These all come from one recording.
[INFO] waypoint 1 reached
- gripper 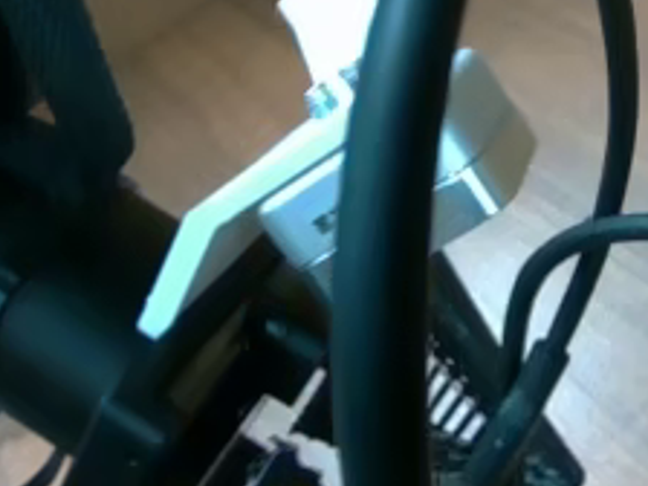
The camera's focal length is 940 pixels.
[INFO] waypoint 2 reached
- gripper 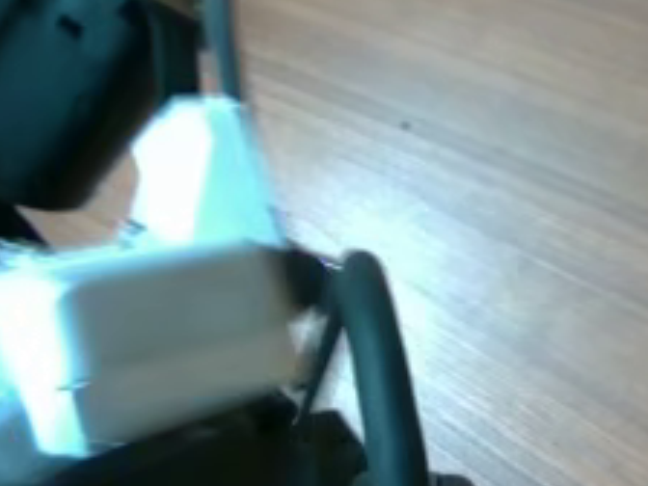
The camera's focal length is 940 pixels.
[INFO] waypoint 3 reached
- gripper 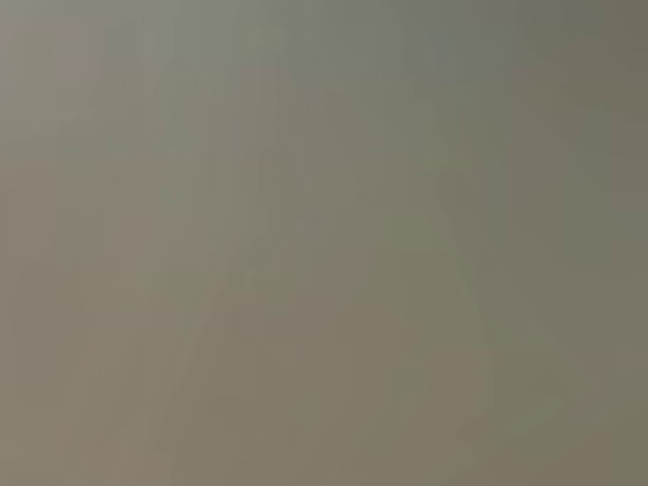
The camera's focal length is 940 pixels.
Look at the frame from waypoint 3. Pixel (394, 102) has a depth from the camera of 815mm.
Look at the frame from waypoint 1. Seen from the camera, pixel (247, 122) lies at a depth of 818mm.
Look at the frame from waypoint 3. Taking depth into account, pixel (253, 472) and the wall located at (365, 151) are 312mm apart.
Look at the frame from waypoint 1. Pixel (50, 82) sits 190mm from the camera.
